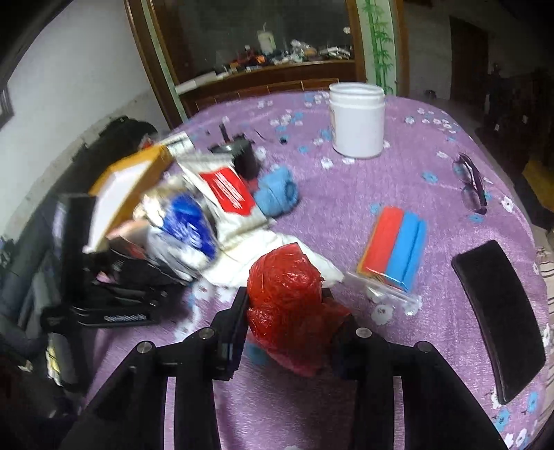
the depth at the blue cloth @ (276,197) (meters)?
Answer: 0.221 meters.
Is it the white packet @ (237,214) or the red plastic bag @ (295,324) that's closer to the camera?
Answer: The red plastic bag.
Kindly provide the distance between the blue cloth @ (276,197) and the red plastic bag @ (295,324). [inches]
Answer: 6.0 inches.
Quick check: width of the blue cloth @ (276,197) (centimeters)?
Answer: 4.8 centimeters.
